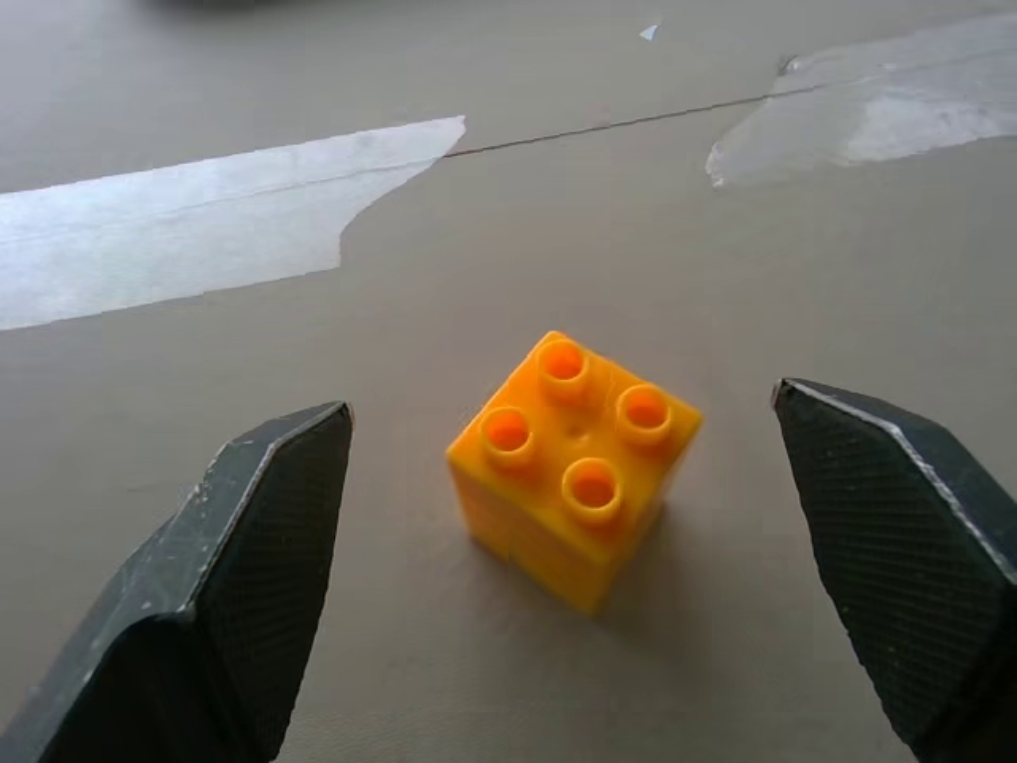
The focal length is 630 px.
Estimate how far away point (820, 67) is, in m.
0.220
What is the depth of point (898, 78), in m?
0.213
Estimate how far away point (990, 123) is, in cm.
19.6
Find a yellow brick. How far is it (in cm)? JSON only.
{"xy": [574, 466], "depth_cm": 9.8}
